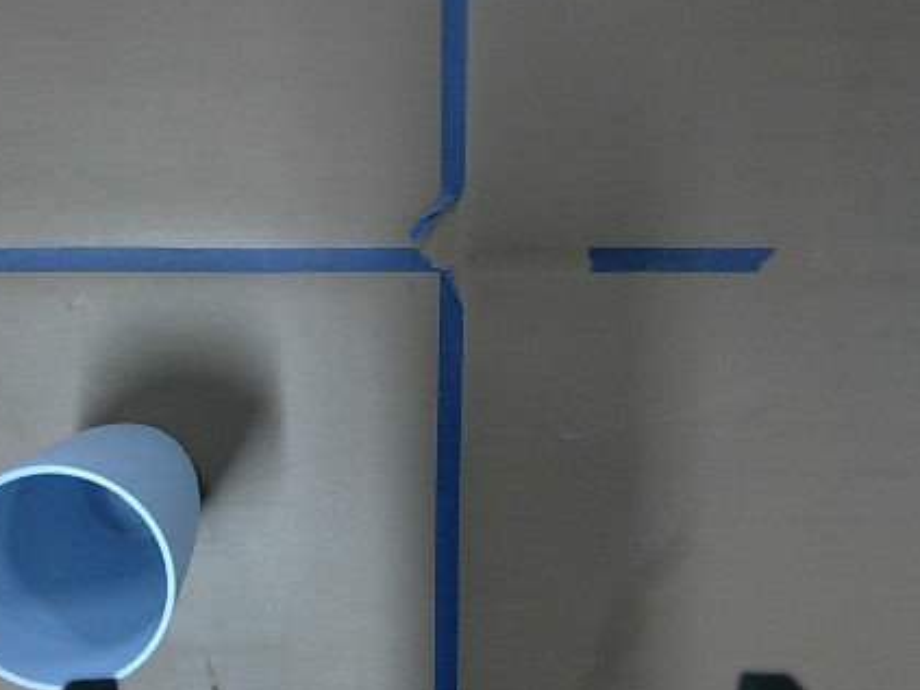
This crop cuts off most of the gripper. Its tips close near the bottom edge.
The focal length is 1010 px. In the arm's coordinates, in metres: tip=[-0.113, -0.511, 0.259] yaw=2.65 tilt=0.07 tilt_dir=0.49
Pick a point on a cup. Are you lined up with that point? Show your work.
Cup: pixel (68, 553)
Spot straight below the gripper: (410, 358)
Error right in the image ≈ -0.138 m
Error up in the image ≈ -0.074 m
Image right, in the arm's axes = (cos(yaw), sin(yaw)) = (cos(2.65), sin(2.65)) = (-0.882, 0.472)
Image up, in the arm's axes = (-sin(yaw), cos(yaw)) = (-0.472, -0.882)
Move = error right * image right + error up * image up = -0.138 * (-0.882, 0.472) + (-0.074) * (-0.472, -0.882) = (0.157, 0.000) m
New position = tip + move = (-0.113, -0.511) + (0.157, 0.000) = (0.044, -0.511) m
Length of the move = sqrt(0.157^2 + 0.000^2) = 0.157 m
Lined up (within 0.02 m)? 0.157 >= 0.02, so no
